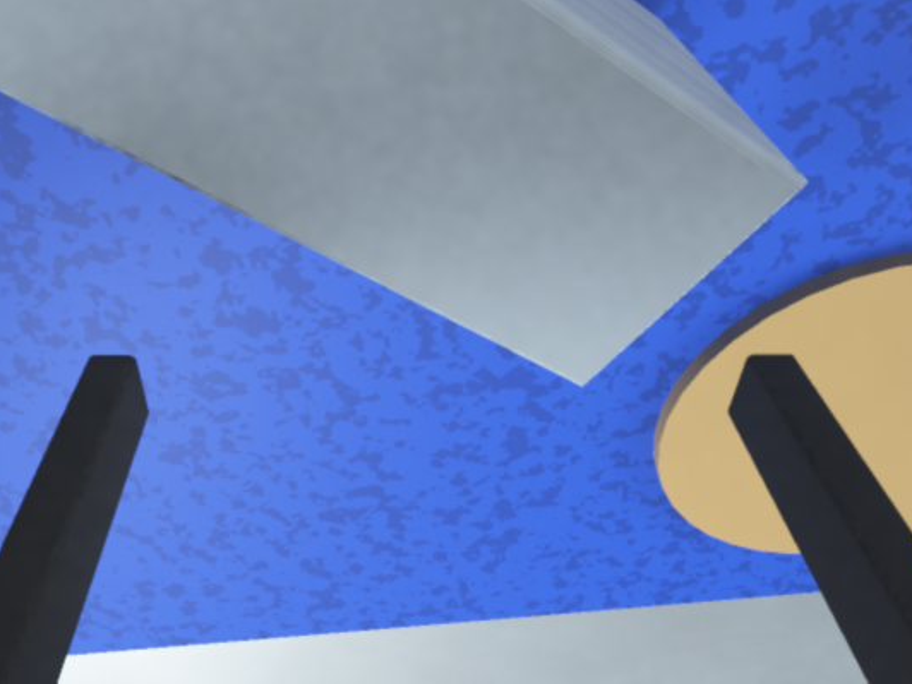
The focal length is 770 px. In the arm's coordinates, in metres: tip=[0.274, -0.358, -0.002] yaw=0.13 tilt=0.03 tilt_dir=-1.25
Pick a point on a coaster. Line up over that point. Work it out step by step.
Coaster: at (852, 367)
Where the gripper would land: (426, 253)
Offset right in the picture ≈ 0.094 m
Offset up in the picture ≈ -0.027 m
Picture right, in the arm's axes = (cos(yaw), sin(yaw)) = (cos(0.13), sin(0.13)) = (0.992, 0.130)
Picture up, in the arm's axes = (-sin(yaw), cos(yaw)) = (-0.130, 0.992)
Move = offset right × picture right + offset up × picture up = 0.094 × (0.992, 0.130) + (-0.027) × (-0.130, 0.992) = (0.097, -0.015) m
Goal = tip + move = (0.274, -0.358) + (0.097, -0.015) = (0.371, -0.373) m
Distance to move = √(0.097² + (-0.015)²) = 0.098 m
Lined up before moving (within 0.02 m)? 0.098 ≥ 0.02, so no
